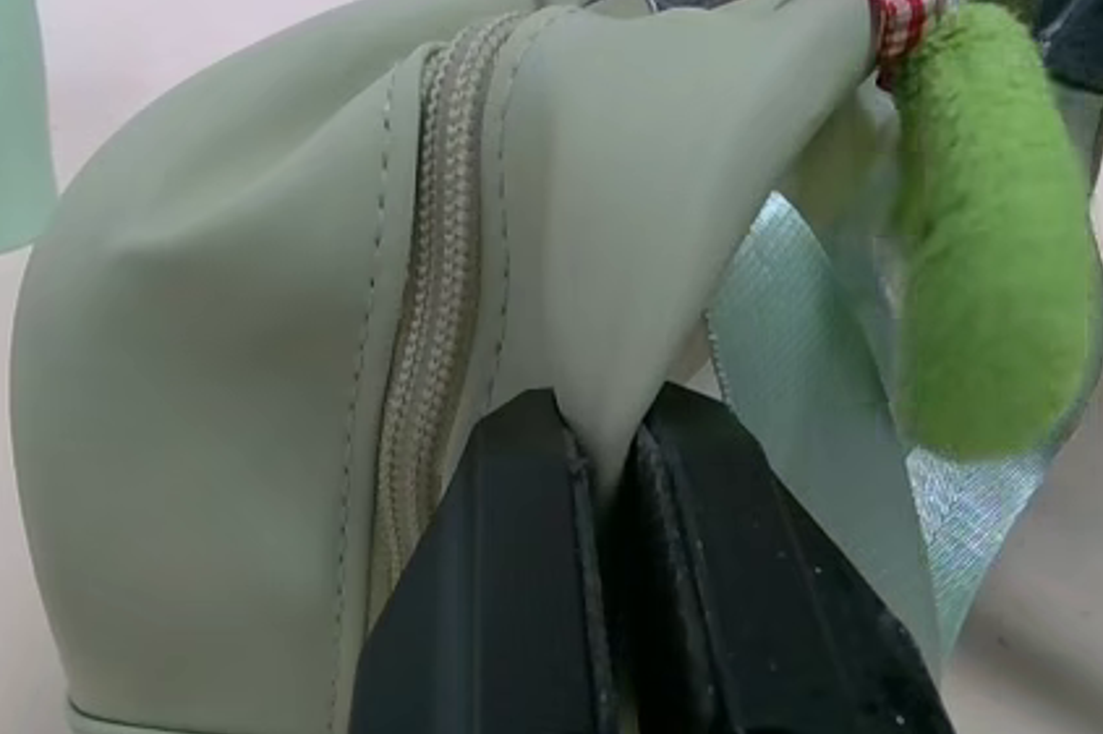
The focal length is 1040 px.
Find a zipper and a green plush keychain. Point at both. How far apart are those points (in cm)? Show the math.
Zipper: pixel (443, 267), depth ≈ 10.6 cm
Green plush keychain: pixel (965, 137), depth ≈ 10.8 cm
Offset in the image plane ≈ 5.7 cm
Depth offset = 10.8 - 10.6 = 0.2 cm
Distance = √(offset in the image plane² + depth offset²) = √(5.7² + 0.2²) = 5.7 cm
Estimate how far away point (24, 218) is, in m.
0.378
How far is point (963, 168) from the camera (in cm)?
10.7
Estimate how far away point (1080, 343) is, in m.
0.103
